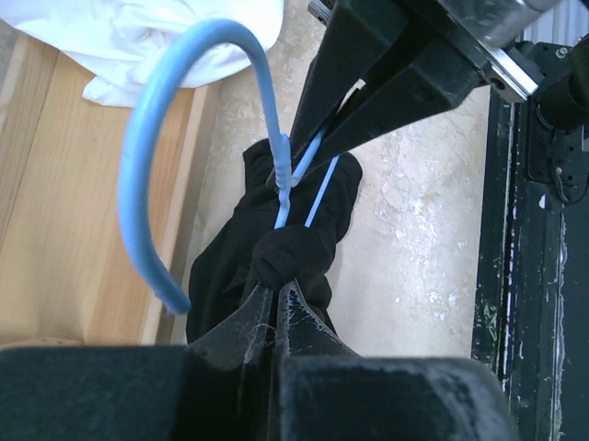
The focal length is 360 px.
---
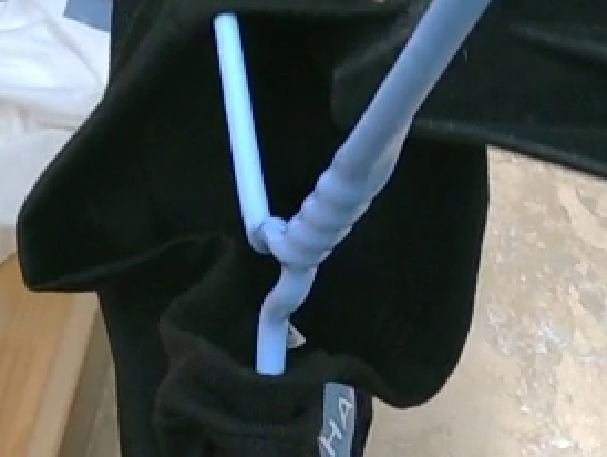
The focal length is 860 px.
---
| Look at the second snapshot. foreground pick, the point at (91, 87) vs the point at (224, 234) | The point at (224, 234) |
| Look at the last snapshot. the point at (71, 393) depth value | 15.6 in |
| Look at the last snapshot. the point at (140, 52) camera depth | 6.4 in |
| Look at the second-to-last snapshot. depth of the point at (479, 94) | 19.2 in |
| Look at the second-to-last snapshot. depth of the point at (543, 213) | 18.0 in |
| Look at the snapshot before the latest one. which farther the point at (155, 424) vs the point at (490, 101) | The point at (490, 101) |
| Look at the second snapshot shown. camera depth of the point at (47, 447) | 15.1 in |
